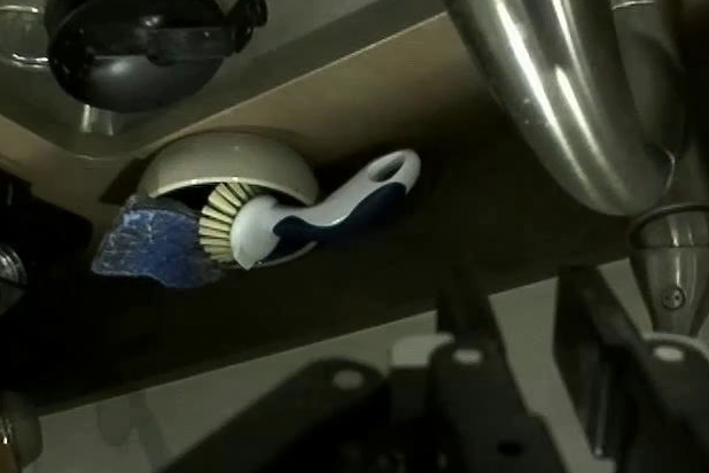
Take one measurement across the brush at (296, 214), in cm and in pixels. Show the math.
Real size ≈ 14.3 cm
Edges: (199, 232), (406, 194)
Size in the image = √((406 − 199)² + (232 − 194)²) = 210 px
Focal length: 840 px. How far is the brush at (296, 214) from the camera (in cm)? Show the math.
Depth = focal length × real size ÷ size in the image = 840 × 14.3 ÷ 210 = 57.2 cm
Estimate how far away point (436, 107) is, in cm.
54.9
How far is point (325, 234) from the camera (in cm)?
56.8
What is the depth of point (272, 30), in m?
0.541
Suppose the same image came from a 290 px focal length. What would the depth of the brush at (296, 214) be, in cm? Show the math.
Depth = focal length × real size ÷ size in the image = 290 × 14.3 ÷ 210 = 19.7 cm
